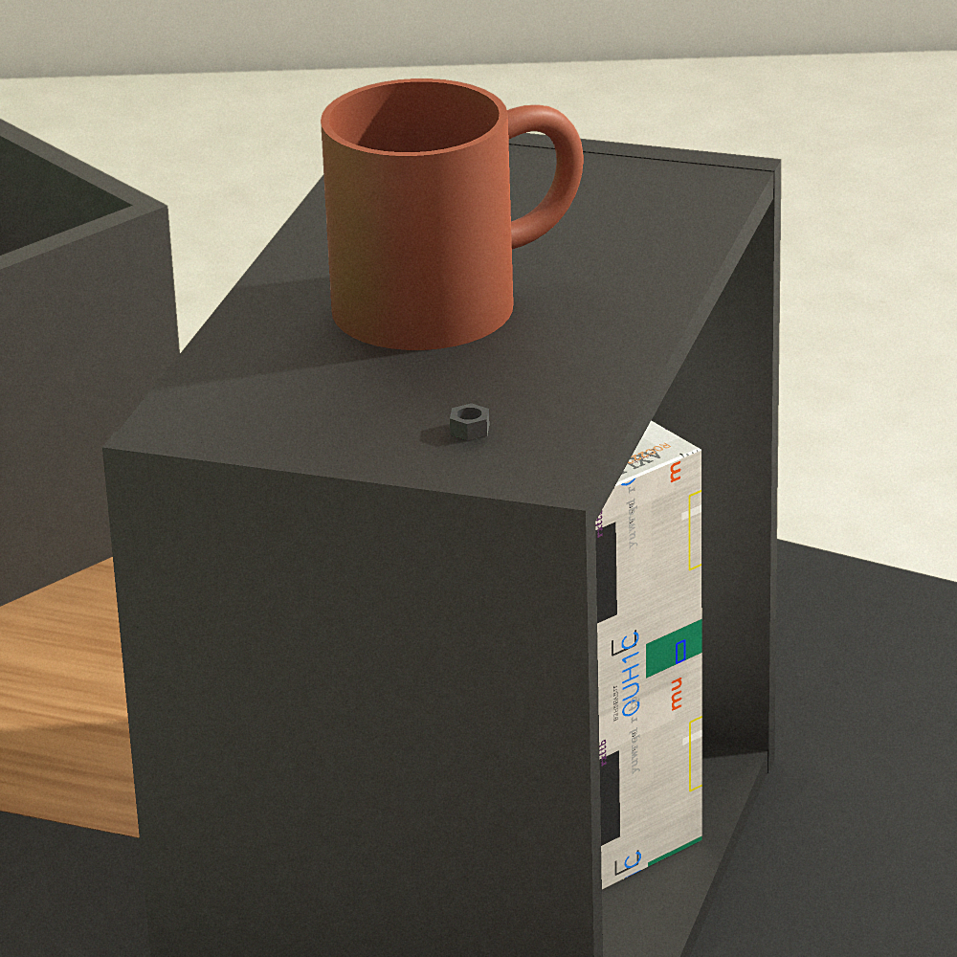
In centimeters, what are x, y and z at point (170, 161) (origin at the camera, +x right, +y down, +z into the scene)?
(-36.6, -37.7, 433.4)

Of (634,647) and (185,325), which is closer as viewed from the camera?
(634,647)

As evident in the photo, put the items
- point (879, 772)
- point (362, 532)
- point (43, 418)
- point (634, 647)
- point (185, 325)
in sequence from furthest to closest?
point (185, 325), point (43, 418), point (879, 772), point (634, 647), point (362, 532)

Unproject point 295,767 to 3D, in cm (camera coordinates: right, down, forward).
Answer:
(-6.5, 10.3, 129.8)

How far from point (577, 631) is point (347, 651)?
86mm

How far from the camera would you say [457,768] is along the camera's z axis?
1276mm

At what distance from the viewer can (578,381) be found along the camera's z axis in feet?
4.219

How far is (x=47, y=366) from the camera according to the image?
1675 mm

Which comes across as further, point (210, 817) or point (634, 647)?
point (634, 647)

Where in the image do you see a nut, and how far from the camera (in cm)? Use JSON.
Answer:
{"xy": [469, 422], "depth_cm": 124.9}

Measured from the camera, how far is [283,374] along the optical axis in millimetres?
1297

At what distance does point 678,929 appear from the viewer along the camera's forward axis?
146.0 cm

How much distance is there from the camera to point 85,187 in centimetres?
171.7

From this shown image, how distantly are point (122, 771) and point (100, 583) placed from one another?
0.524 feet

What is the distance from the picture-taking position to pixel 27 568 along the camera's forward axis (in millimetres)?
1713

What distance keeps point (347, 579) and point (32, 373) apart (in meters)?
0.457

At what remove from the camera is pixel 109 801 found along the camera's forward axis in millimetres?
1569

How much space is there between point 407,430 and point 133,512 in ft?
0.326
